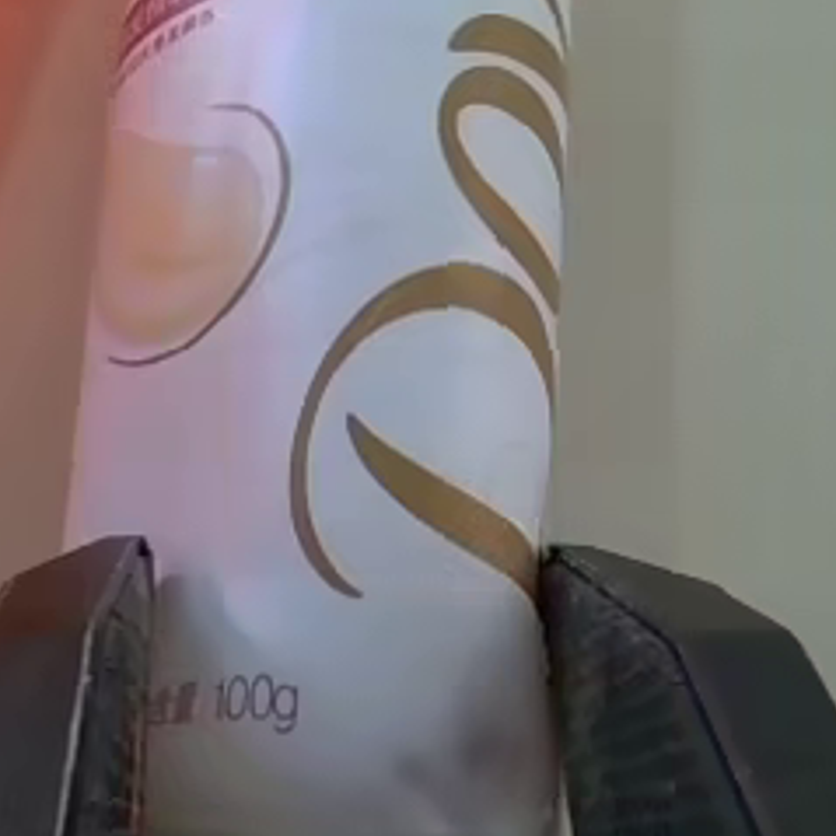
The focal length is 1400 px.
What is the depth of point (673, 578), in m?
0.086
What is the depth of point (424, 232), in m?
0.099
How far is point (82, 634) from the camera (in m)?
0.078
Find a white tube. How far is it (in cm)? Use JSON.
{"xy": [320, 362], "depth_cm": 9.7}
